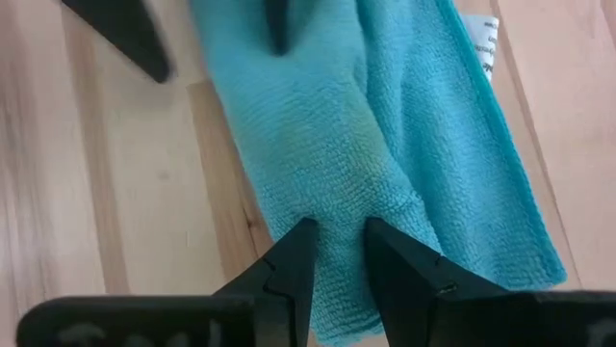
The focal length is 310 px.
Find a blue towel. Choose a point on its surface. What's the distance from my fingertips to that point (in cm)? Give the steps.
Where the fingertips would meet: at (339, 228), depth ≈ 10.9 cm
Blue towel: at (386, 145), depth ≈ 10.4 cm
Forward = object depth - fingertip depth = 10.4 - 10.9 = -0.5 cm
Right of the fingertips ≈ 1.5 cm
Down from the fingertips ≈ -2.9 cm
Distance = √(forward² + right² + down²) = √((-0.5)² + 1.5² + (-2.9)²) = 3.3 cm
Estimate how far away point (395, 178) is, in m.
0.100
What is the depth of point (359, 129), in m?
0.100
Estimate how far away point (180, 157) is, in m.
0.115
